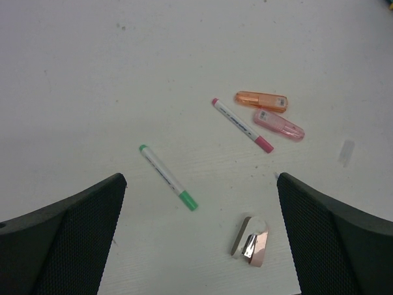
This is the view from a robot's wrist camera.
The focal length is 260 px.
the orange highlighter near <260, 100> lateral offset from jaws ... right: 3 inches
lateral move to align with the pink highlighter near <279, 125> ... right: 5 inches
hand lateral shift for the pink-tipped pen near <242, 125> ... right: 2 inches
fingertip-to-green pen near <167, 177> lateral offset ... left: 2 inches
depth reading for the orange highlighter near <260, 100> ... 16 inches
the stapler near <252, 240> side relative to gripper (left/right) ... right
estimated depth of the pink highlighter near <279, 125> ... 16 inches
